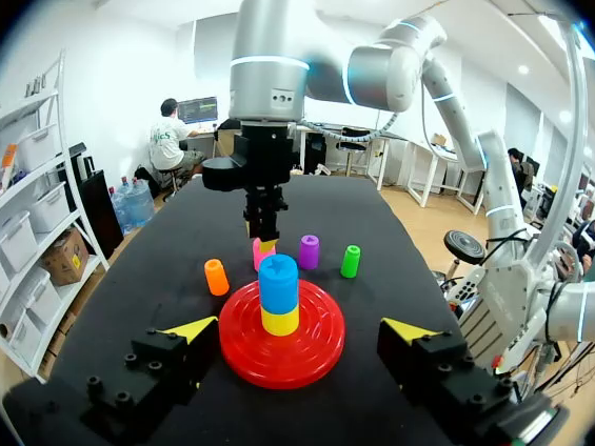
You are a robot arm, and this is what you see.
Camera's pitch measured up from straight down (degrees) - 59 degrees
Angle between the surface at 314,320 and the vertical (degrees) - 87 degrees
